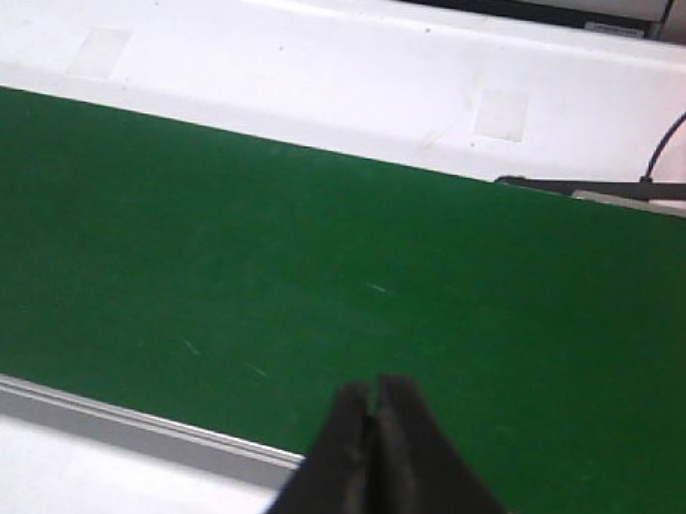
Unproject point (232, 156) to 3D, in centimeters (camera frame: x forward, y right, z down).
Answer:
(36.7, -5.5, -5.0)

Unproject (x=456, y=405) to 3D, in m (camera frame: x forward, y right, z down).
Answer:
(0.295, 0.046, 0.059)

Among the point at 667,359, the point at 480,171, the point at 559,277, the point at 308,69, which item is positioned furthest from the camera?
the point at 308,69

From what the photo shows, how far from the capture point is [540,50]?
0.486 m

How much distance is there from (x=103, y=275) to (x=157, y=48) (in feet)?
0.755

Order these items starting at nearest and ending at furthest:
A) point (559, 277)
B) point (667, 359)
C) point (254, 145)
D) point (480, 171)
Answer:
point (667, 359) → point (559, 277) → point (254, 145) → point (480, 171)

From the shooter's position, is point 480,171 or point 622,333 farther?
point 480,171

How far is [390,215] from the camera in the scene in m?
0.343

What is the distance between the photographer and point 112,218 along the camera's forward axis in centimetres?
35.3

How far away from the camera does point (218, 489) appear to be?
35.5 cm

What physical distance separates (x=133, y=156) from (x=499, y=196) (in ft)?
0.596

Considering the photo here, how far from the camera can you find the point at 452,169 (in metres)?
0.439

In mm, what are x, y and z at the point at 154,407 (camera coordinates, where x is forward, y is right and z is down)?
(304, -76, 61)

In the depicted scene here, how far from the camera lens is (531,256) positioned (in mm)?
326

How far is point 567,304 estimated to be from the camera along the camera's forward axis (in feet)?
1.029

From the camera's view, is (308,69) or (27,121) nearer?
(27,121)

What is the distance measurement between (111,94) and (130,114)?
0.387ft

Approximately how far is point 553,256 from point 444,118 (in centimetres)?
16.3

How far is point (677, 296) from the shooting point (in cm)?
31.2

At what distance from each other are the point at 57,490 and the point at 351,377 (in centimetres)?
16.1

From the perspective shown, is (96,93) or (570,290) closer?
(570,290)

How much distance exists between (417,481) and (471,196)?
27.3 centimetres

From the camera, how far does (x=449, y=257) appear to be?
329 mm
